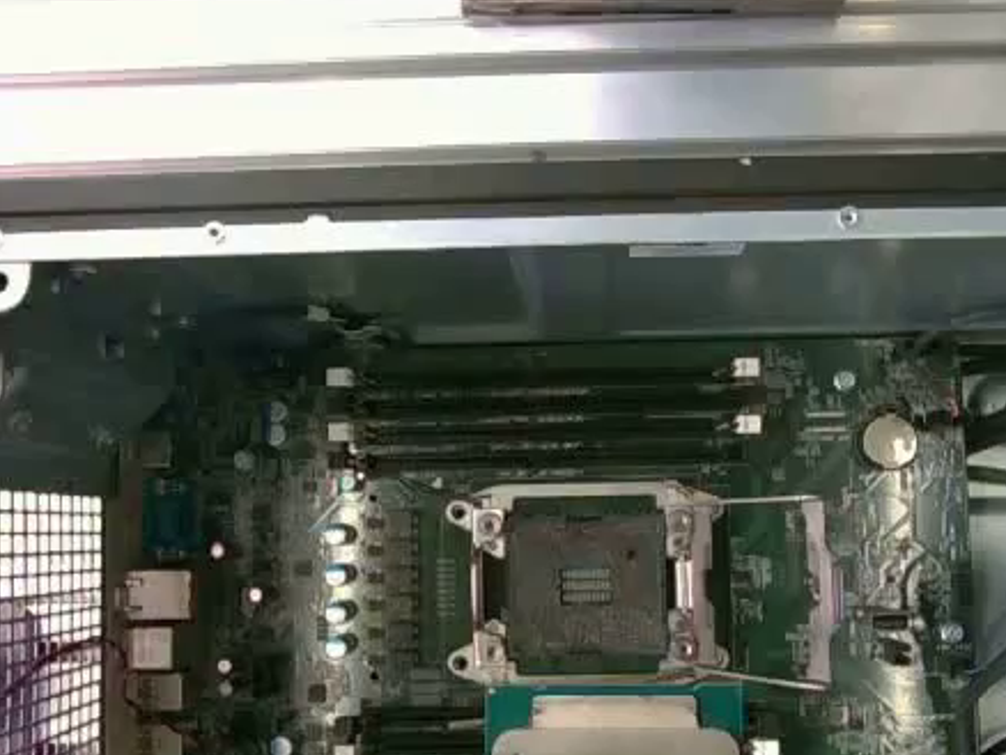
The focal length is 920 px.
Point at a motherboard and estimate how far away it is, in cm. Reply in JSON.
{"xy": [414, 531], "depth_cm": 33.9}
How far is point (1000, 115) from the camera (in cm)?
36.3
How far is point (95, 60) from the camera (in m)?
0.38
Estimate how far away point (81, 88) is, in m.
0.37
